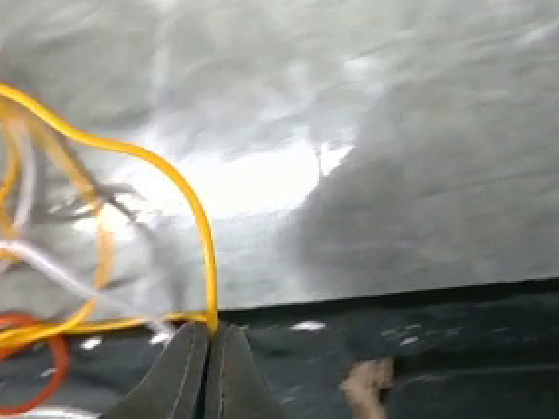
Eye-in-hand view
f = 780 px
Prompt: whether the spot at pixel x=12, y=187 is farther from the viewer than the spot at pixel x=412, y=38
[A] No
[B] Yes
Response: [B]

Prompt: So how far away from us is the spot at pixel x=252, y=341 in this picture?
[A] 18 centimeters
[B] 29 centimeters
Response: [A]

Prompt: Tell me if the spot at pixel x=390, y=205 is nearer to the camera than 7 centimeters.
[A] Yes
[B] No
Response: [B]

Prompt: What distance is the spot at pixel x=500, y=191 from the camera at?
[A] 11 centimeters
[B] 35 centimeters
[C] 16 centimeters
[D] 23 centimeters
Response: [C]

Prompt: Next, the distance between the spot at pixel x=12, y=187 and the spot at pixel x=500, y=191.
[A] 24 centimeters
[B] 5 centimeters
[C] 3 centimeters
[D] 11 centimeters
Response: [D]

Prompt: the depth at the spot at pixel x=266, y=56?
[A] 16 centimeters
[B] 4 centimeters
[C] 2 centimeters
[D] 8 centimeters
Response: [A]

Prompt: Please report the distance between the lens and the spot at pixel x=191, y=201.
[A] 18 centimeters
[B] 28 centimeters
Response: [A]

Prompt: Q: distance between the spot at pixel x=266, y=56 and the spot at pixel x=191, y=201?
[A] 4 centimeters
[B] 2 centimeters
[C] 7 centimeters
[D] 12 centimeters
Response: [A]

